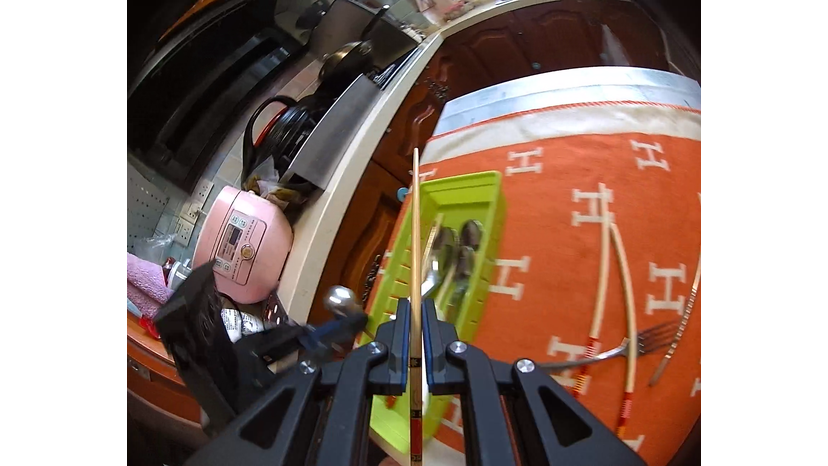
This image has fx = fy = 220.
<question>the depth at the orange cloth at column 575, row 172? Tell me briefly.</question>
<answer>Roughly 185 millimetres.</answer>
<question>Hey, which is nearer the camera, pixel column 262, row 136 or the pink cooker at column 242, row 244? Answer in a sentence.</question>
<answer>It looks like the pink cooker at column 242, row 244 is nearer.</answer>
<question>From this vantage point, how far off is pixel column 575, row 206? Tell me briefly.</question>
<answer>Looks like 176 millimetres.</answer>
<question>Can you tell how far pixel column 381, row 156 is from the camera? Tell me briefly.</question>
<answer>About 457 millimetres.</answer>
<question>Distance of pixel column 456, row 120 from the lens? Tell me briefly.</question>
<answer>Estimated at 378 millimetres.</answer>
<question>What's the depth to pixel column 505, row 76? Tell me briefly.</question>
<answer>About 747 millimetres from the camera.</answer>
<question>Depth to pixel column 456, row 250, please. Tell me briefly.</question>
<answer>Roughly 228 millimetres from the viewpoint.</answer>
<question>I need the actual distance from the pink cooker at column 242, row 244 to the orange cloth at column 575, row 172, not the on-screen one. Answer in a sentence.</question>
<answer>I get 516 millimetres.</answer>
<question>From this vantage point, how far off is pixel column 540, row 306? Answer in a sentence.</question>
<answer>I'd estimate 170 millimetres.</answer>
